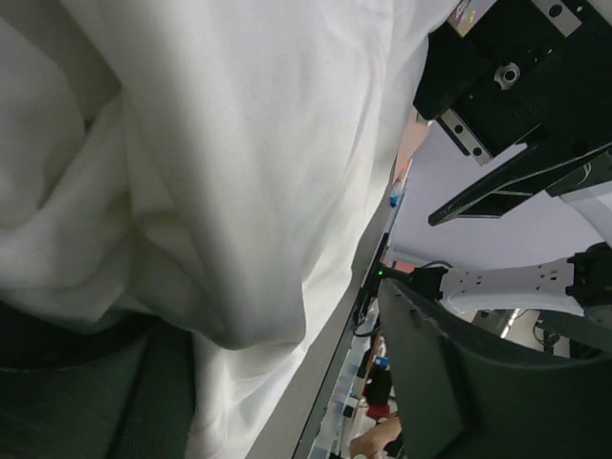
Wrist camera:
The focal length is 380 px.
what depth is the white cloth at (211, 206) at 3.1 in
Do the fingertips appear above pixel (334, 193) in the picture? no
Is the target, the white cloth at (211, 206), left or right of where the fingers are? left
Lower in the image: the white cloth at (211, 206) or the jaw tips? the jaw tips
